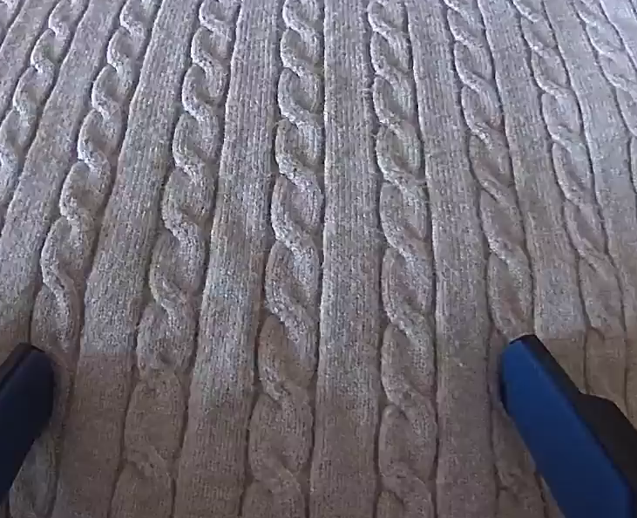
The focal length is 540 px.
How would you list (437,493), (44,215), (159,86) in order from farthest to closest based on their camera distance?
(159,86) > (44,215) > (437,493)

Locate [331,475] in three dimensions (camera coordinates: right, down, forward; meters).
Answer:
(0.003, 0.043, 0.100)

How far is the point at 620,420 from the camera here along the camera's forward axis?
0.078 meters

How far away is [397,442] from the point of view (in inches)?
4.08

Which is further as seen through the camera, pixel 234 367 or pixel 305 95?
pixel 305 95

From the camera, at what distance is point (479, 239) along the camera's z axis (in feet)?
0.413

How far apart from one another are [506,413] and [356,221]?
5.6 centimetres

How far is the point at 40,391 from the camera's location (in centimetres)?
9.6

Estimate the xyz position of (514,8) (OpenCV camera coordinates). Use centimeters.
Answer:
(7.1, -8.5, 16.5)

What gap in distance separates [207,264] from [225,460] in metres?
0.044

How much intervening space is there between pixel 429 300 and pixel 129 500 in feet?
0.250

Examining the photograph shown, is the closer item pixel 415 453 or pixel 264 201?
pixel 415 453

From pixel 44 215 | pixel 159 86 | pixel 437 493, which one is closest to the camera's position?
pixel 437 493

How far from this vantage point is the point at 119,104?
13.8cm

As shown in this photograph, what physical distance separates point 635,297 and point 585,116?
0.057 metres

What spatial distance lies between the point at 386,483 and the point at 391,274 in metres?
0.046

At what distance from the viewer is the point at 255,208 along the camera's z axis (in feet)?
0.413

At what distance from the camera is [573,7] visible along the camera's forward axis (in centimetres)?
16.8

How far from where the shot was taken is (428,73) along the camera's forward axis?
149mm

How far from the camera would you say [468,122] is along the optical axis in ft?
0.468

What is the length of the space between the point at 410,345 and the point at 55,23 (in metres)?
0.150

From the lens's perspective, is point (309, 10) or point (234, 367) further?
point (309, 10)

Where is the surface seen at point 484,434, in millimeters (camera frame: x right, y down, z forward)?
(35, 37, 105)
